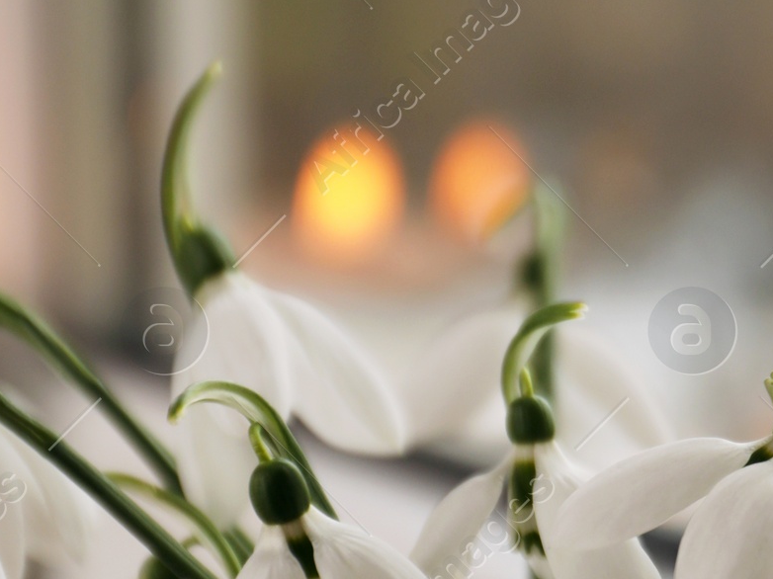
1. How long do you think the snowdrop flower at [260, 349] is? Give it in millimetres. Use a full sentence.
The true length of the snowdrop flower at [260, 349], not its pixel size, is 37 millimetres.
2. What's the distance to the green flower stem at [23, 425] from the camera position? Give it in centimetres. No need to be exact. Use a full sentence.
The z-distance from the camera to the green flower stem at [23, 425] is 33 centimetres.
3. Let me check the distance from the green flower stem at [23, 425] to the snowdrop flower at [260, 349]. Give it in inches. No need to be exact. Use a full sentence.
The snowdrop flower at [260, 349] lies at a distance from the green flower stem at [23, 425] of about 1 inch.
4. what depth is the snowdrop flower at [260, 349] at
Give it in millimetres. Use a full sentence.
Along the camera's viewing axis, the snowdrop flower at [260, 349] is 342 millimetres out.
